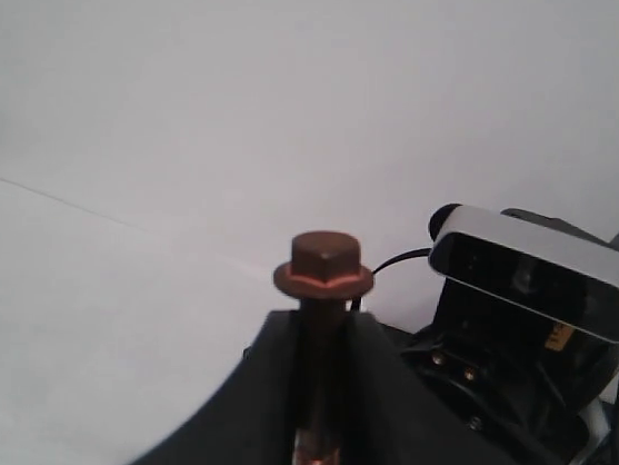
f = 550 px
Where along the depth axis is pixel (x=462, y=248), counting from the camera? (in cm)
I'd estimate 22.2 centimetres.
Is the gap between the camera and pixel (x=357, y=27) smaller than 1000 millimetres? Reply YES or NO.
YES
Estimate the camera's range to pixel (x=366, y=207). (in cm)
63.1 centimetres.
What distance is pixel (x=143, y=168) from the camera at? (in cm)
I'd say 66.8 centimetres.
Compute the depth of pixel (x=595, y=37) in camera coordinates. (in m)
Around 0.514 metres.
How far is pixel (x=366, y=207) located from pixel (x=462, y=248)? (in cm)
41.1 centimetres or so.
